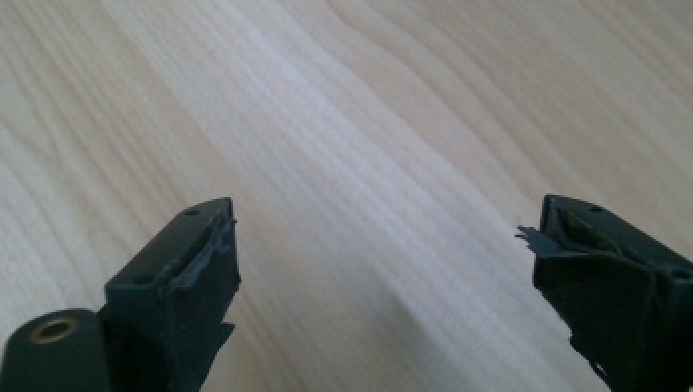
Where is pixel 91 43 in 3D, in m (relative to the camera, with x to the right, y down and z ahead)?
(-0.080, -0.048, 0.136)

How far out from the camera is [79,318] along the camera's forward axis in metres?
0.062

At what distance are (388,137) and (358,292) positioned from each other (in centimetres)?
5.4

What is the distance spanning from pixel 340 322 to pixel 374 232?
0.096ft

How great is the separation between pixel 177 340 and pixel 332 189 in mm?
78

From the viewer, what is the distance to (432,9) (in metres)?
0.176

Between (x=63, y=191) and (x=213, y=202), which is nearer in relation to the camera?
(x=213, y=202)

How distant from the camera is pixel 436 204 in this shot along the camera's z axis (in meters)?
0.144

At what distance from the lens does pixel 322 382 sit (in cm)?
11.7

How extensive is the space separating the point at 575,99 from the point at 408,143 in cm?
8.0

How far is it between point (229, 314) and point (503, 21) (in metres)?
0.159

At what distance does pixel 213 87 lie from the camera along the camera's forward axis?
5.53 inches

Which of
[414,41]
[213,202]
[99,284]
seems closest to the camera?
[213,202]

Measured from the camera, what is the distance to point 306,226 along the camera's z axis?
131 mm

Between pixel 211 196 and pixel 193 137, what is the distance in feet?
0.065

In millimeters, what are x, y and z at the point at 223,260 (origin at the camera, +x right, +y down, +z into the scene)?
(-24, 13, 87)

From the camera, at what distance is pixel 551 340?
5.39 inches

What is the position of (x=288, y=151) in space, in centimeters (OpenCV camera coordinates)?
(-1.8, -1.4, 13.8)

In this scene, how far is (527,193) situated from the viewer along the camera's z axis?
6.08 inches

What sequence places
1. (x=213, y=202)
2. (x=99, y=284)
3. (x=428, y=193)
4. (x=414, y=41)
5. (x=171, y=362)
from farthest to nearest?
(x=414, y=41)
(x=428, y=193)
(x=99, y=284)
(x=213, y=202)
(x=171, y=362)

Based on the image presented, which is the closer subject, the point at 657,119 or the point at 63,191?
the point at 63,191

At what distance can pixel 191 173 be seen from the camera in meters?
0.129

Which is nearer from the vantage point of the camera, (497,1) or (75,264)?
(75,264)
